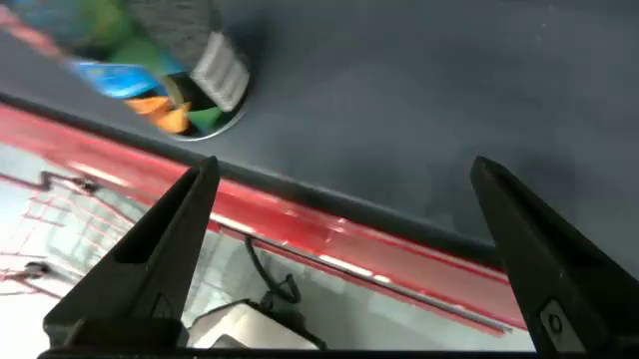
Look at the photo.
Say the depth of the green can at pixel (140, 69). Use millimeters. Reply in plain English.
=> The green can at pixel (140, 69) sits 134 mm from the camera.
How far is the green can at pixel (140, 69) from point (337, 56), in millimeters? Reply in plain English.
=> The distance separating the green can at pixel (140, 69) and point (337, 56) is roughly 108 mm.
Report the depth value at point (489, 73). Use millimeters. Reply in plain English.
=> Point (489, 73) sits 176 mm from the camera.
How much further from the camera does point (337, 56) appear to be than point (372, 206), in millimeters? Reply in plain English.
=> Relative to the camera, point (337, 56) is deeper than point (372, 206) by 32 mm.
Find which of point (357, 237) and point (291, 104) lies farther from the camera. Reply in plain English.
=> As for point (357, 237) and point (291, 104), the farther away is point (291, 104).
